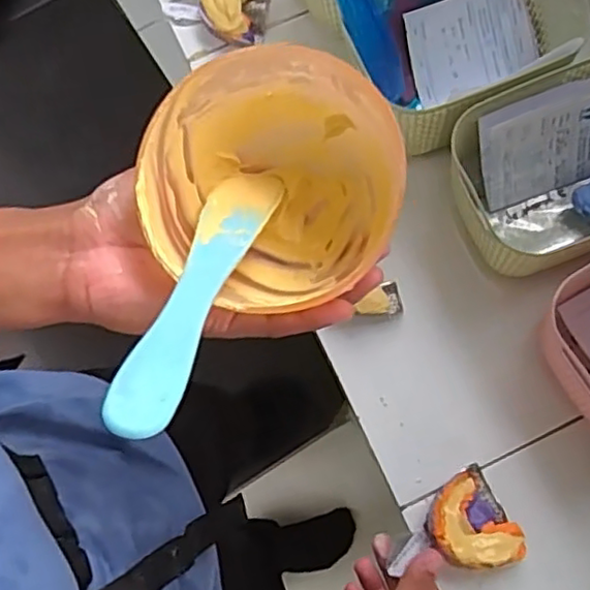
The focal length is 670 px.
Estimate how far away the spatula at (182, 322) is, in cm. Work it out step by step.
Endpoints: (255, 173), (123, 437)
Real size ≈ 13.0 cm
Apparent size = √((255 − 123)² + (437 − 173)²) = 295 px
Distance from the camera = focal length × real size ÷ apparent size = 670 × 13.0 ÷ 295 = 29.5 cm
